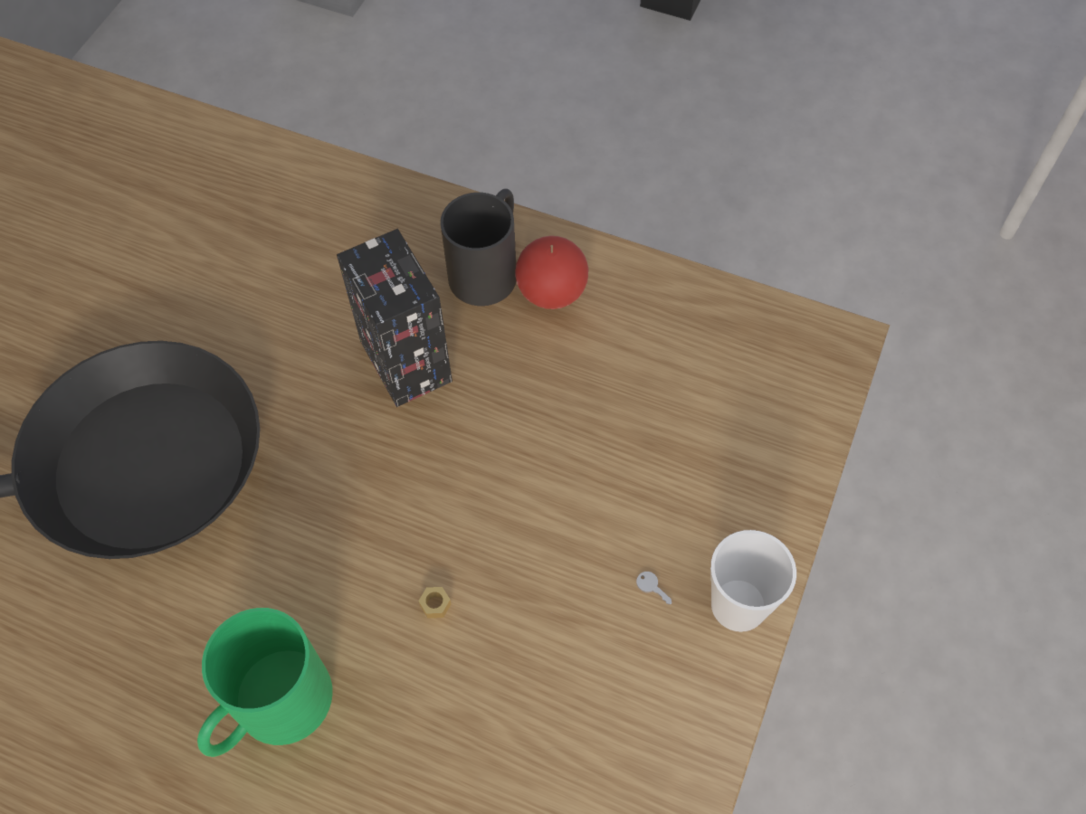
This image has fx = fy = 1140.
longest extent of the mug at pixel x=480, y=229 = 4.7 inches.
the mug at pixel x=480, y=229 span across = 2.9 inches.
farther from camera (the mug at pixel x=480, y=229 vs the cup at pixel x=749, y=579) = The mug.
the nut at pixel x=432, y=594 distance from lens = 42.3 inches.
